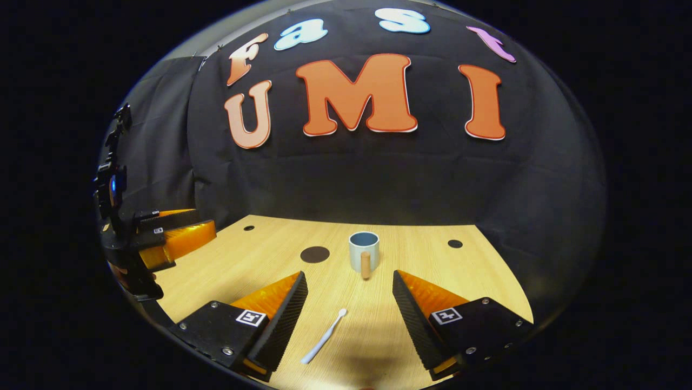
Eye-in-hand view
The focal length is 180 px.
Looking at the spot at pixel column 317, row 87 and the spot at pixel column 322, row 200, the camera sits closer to the spot at pixel column 317, row 87.
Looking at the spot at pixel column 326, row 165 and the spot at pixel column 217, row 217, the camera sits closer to the spot at pixel column 326, row 165.
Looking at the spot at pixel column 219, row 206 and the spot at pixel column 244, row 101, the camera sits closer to the spot at pixel column 244, row 101.
